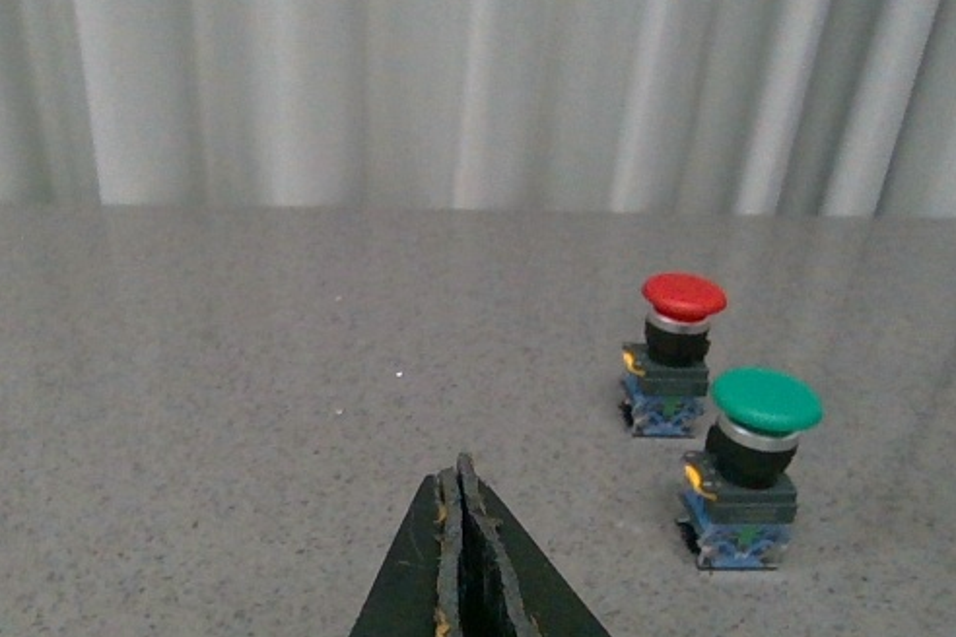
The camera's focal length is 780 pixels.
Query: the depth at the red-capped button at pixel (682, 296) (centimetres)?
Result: 35.7
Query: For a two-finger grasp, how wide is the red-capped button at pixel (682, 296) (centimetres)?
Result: 3.6
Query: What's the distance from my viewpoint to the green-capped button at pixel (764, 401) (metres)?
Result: 0.276
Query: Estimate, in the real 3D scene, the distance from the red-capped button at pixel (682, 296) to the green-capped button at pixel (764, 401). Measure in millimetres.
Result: 90
